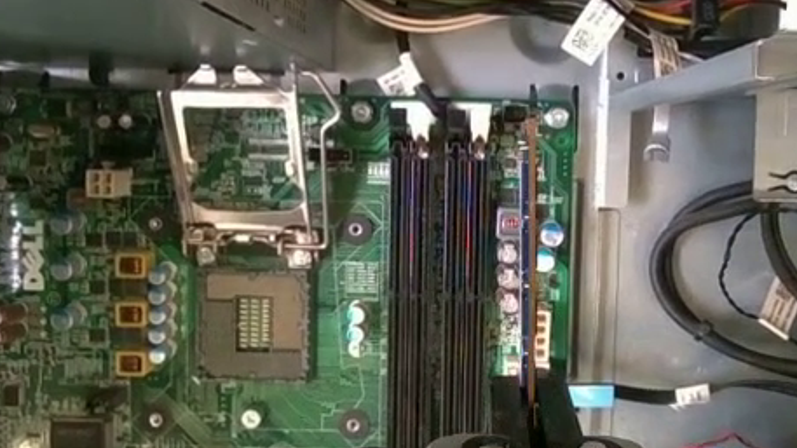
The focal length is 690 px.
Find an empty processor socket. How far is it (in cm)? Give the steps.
Location: (253, 318)
Endpoints: (199, 323), (306, 326)
Size in the image = sqrt((306 - 199)^2 + (326 - 323)^2) = 107 px
Real size ≈ 4.0 cm
Distance = focal length * real size / size in the image = 690 * 4.0 / 107 = 25.8 cm
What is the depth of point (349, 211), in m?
0.26
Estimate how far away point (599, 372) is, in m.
0.28
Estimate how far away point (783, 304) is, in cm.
26.4
